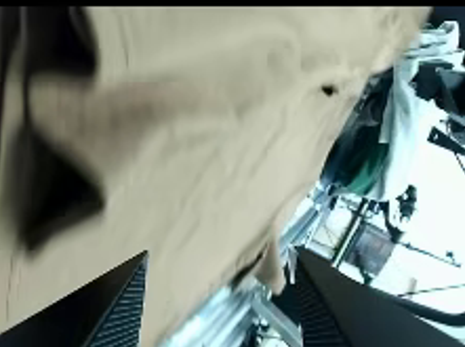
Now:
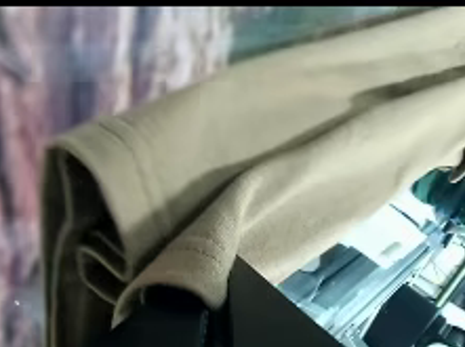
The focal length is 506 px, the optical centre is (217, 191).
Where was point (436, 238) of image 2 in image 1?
[323, 202]
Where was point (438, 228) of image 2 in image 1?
[324, 192]
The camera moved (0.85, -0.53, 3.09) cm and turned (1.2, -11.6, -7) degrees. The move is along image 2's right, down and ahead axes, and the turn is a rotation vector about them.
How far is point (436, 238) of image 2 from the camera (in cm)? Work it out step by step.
Match in image 1: (323, 202)
Lens distortion: small
Corrected for the turn = (323, 202) rotated by (-1.2, 11.6, 7) degrees = (433, 234)
Disparity in y = 234 - 238 = -4 px, too small to triangulate
Depth ≈ 95.3 cm
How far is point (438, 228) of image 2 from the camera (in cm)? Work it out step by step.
Match in image 1: (324, 192)
Lens distortion: small
Corrected for the turn = (324, 192) rotated by (-1.2, 11.6, 7) degrees = (436, 224)
Disparity in y = 224 - 228 = -4 px, too small to triangulate
Depth ≈ 92.4 cm
